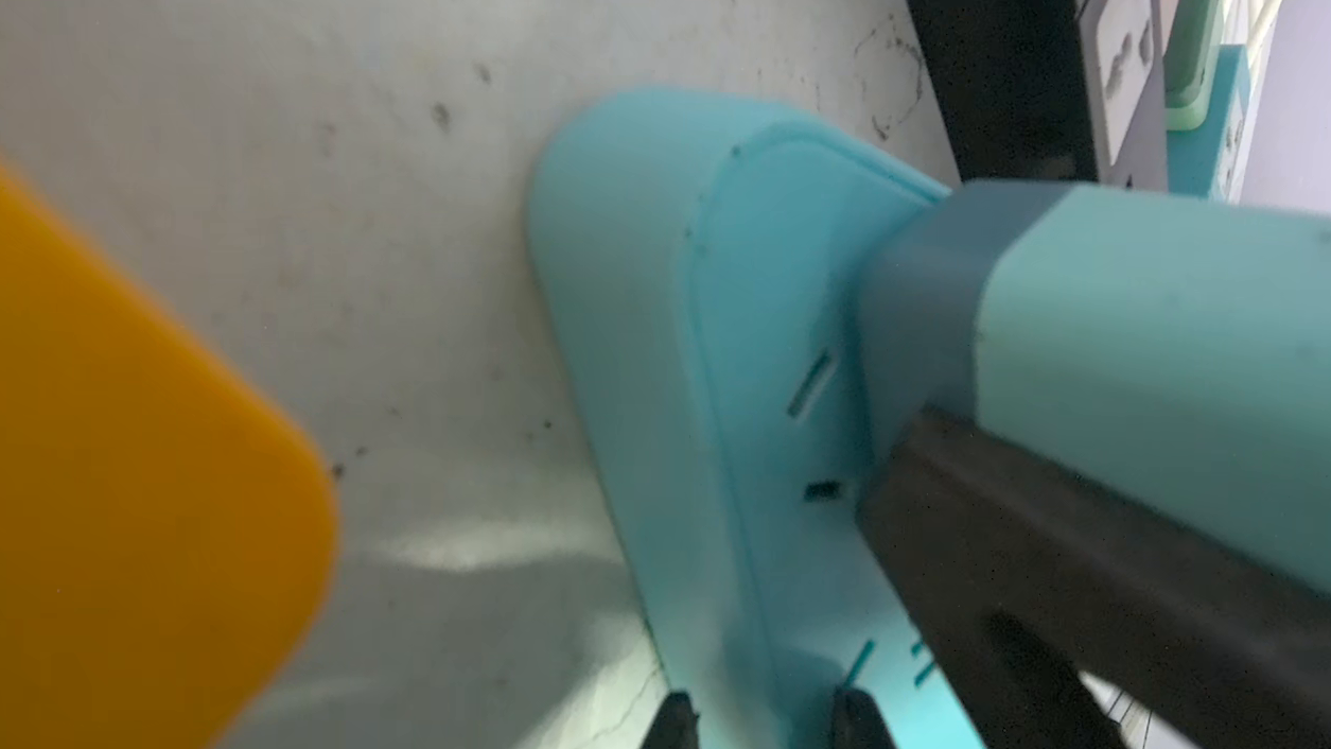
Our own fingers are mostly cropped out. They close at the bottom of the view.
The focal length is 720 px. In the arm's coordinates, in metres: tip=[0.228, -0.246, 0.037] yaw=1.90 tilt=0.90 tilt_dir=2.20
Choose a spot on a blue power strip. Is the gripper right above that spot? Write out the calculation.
Blue power strip: pixel (640, 318)
Spot straight below the gripper: (765, 743)
Offset right in the image ≈ -0.017 m
Offset up in the image ≈ 0.056 m
Image right, in the arm's axes = (cos(yaw), sin(yaw)) = (cos(1.90), sin(1.90)) = (-0.323, 0.946)
Image up, in the arm's axes = (-sin(yaw), cos(yaw)) = (-0.946, -0.323)
Move = offset right · image right + offset up · image up = -0.017 · (-0.323, 0.946) + 0.056 · (-0.946, -0.323) = (-0.047, -0.034) m
Target = tip + move = (0.228, -0.246) + (-0.047, -0.034) = (0.181, -0.280) m
Distance to move = √((-0.047)² + (-0.034)²) = 0.058 m
Lined up (within 0.02 m)? 0.058 ≥ 0.02, so no
